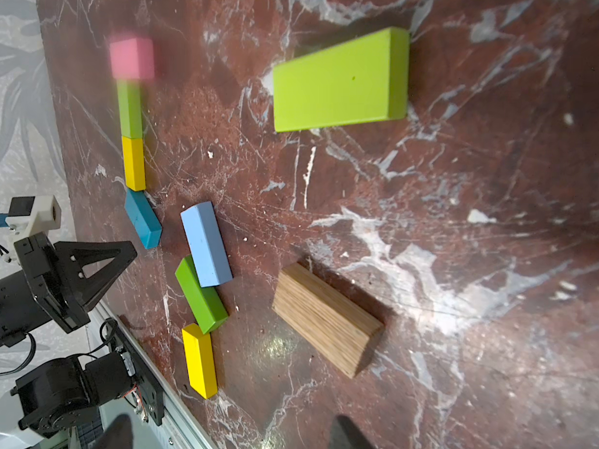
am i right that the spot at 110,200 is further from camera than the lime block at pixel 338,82 yes
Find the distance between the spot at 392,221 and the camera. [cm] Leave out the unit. 16.2
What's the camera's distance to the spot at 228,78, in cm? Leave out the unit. 21.3
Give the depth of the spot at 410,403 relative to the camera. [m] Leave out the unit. 0.174
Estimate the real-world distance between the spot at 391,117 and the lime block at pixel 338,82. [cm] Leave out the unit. 2.7
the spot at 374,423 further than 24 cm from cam no
